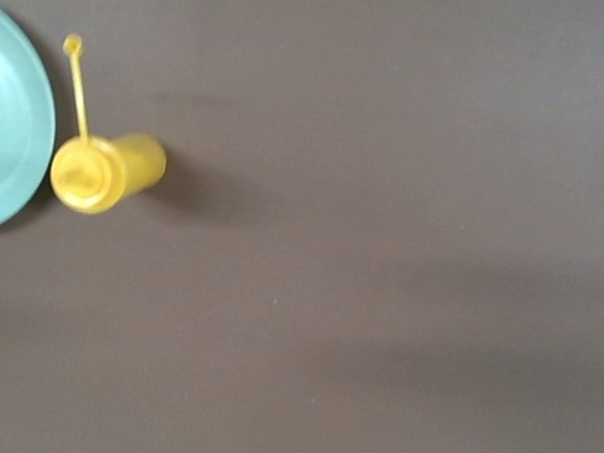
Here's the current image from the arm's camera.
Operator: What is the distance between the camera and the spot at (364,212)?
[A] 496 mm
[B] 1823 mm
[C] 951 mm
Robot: [A]
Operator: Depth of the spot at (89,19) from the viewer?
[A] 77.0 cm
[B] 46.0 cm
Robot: [B]
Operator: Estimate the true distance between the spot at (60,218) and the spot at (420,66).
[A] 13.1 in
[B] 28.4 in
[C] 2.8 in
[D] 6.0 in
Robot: [A]
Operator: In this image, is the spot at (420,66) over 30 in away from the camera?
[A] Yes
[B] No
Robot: [B]
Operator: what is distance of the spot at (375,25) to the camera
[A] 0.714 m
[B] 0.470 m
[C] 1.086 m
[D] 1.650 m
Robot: [B]
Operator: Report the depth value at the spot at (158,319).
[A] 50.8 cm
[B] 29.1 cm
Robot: [A]
